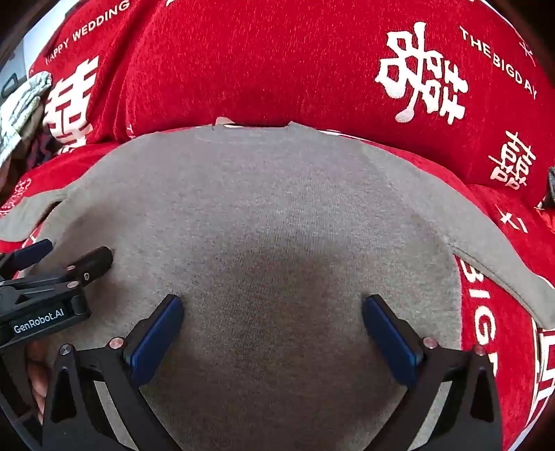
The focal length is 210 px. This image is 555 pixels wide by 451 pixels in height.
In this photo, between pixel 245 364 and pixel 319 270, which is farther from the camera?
pixel 319 270

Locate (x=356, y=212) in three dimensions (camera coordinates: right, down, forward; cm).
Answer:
(6.7, -1.9, 15.8)

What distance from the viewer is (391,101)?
242 millimetres

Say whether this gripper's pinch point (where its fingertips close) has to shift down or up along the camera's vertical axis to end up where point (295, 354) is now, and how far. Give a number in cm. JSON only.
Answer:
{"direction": "down", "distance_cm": 2.1}

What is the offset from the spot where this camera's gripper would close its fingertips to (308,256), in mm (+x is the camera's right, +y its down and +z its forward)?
(21, -24, 1)

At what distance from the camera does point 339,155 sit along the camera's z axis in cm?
22.9

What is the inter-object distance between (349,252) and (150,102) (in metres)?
0.436

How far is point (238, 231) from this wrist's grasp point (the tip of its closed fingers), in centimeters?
4.9

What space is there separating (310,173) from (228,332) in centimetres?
15.8

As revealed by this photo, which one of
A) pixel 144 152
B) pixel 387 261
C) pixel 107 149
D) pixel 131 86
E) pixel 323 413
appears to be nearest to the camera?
pixel 323 413

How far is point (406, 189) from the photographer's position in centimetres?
18.5

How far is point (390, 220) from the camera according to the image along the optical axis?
0.152m

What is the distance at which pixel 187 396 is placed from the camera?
7.6 cm

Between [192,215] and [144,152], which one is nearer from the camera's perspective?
[192,215]

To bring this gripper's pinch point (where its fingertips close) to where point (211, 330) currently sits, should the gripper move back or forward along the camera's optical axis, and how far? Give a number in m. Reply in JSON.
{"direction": "back", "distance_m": 0.029}

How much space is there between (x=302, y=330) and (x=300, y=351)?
1.1 centimetres

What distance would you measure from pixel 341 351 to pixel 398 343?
3.2cm

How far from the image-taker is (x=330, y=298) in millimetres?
111

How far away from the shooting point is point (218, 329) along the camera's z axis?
0.101 meters

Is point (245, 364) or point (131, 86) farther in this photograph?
point (131, 86)

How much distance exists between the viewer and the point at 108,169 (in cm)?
22.1

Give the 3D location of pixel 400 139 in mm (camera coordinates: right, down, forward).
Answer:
(223, -168, 295)

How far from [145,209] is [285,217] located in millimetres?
121

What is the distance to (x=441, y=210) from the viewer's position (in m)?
0.165

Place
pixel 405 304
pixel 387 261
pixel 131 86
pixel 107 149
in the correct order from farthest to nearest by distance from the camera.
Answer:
pixel 107 149
pixel 131 86
pixel 387 261
pixel 405 304

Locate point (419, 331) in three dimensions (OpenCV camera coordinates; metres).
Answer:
(0.086, 0.055, 0.093)

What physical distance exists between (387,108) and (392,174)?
5.77 inches
